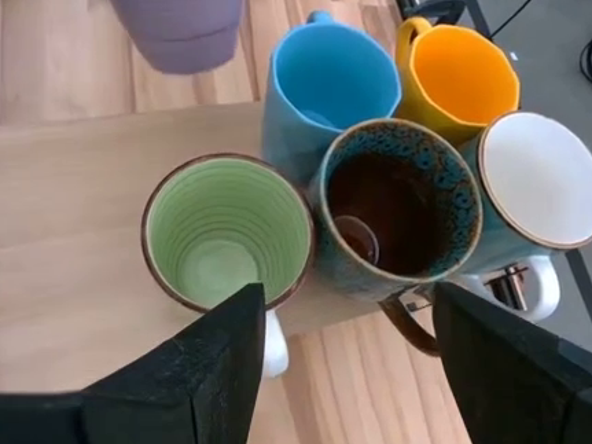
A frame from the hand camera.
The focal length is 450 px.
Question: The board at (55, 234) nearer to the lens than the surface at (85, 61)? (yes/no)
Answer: yes

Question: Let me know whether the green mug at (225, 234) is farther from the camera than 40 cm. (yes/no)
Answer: no

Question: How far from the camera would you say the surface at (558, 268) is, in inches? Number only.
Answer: 62.3

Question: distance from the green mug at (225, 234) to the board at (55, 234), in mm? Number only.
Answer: 135

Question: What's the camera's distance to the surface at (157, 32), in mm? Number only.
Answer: 264

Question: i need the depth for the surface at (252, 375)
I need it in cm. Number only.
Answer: 9.0

